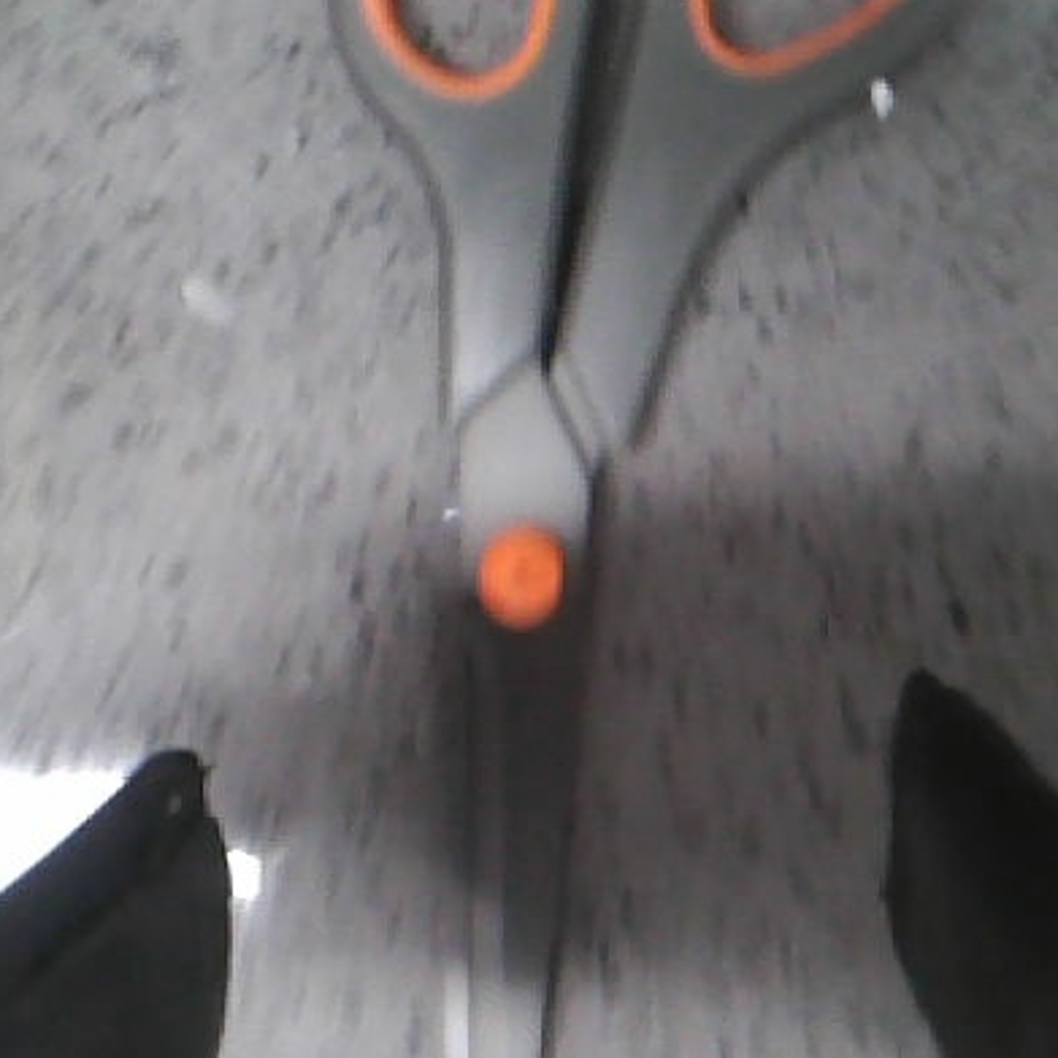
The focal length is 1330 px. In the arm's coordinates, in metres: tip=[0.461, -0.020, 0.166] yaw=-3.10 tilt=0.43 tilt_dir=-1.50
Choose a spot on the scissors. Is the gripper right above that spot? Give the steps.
Scissors: at (588, 161)
Going straight down, the gripper lands at: (576, 766)
Error right in the image ≈ 0.003 m
Error up in the image ≈ 0.072 m
Image right, in the arm's axes = (cos(yaw), sin(yaw)) = (cos(-3.10), sin(-3.10)) = (-0.999, -0.042)
Image up, in the arm's axes = (-sin(yaw), cos(yaw)) = (0.042, -0.999)
Move = error right × image right + error up × image up = 0.003 × (-0.999, -0.042) + 0.072 × (0.042, -0.999) = (0.000, -0.072) m
Target = tip + move = (0.461, -0.020) + (0.000, -0.072) = (0.461, -0.092) m
Distance to move = √(0.000² + (-0.072)²) = 0.072 m
Lined up (within 0.02 m)? 0.072 ≥ 0.02, so no
